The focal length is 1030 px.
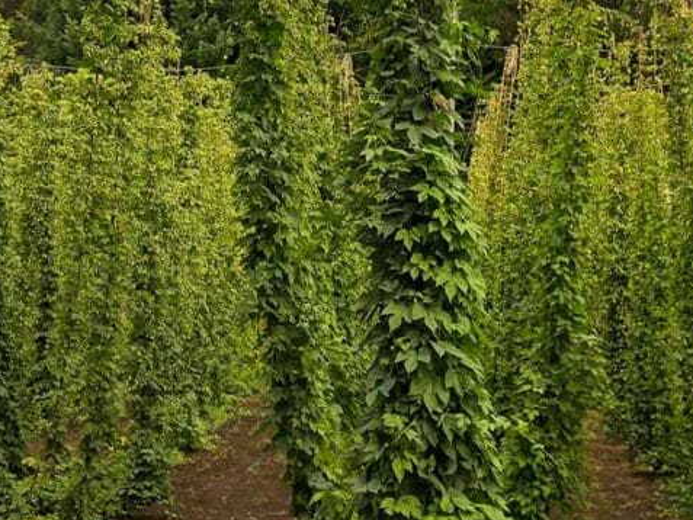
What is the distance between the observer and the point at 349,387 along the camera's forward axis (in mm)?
8500

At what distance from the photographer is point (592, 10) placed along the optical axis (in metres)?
7.44

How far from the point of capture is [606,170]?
432 inches

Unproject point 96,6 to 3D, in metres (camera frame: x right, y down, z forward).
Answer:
(-2.24, -2.29, 9.40)

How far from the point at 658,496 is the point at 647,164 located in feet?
11.4

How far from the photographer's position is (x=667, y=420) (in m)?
9.98

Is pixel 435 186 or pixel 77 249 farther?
pixel 77 249

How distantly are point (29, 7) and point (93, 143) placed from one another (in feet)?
87.0

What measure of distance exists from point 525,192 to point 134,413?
4.31 metres

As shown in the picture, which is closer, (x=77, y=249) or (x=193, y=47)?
(x=77, y=249)

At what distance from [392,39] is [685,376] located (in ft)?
16.1

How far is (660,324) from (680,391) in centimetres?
118

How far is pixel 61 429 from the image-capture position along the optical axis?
10.5m

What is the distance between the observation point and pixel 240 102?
739 cm

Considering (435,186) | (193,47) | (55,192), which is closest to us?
(435,186)

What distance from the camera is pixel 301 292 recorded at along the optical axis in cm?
736

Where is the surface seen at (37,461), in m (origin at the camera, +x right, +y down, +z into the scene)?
(-3.01, 1.95, 10.60)

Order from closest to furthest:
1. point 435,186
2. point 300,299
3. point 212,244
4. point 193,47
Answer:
point 435,186, point 300,299, point 212,244, point 193,47

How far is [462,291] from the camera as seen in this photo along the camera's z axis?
4794 millimetres

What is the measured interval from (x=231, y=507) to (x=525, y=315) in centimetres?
460

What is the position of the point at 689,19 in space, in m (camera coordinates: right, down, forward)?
(3.02, -2.12, 8.77)

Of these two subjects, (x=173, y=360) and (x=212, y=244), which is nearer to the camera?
(x=173, y=360)

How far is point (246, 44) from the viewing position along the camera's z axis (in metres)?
7.38
